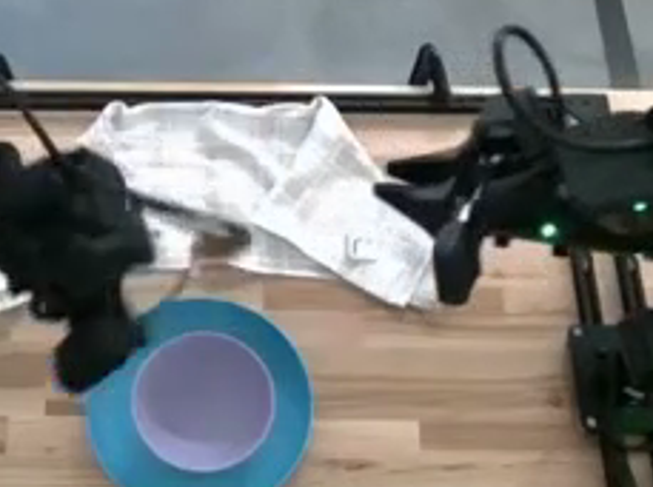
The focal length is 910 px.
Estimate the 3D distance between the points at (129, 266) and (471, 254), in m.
0.267
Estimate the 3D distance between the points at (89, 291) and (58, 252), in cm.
4.8
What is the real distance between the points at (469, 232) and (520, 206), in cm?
4.9
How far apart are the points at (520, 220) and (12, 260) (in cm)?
37.1
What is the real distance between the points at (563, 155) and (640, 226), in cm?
8.8
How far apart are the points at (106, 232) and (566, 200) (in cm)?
34.0
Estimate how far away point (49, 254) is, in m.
0.704
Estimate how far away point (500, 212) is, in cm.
63.0
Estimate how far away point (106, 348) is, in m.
0.681
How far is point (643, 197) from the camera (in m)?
0.517
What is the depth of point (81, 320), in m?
0.723
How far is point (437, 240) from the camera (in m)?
0.597
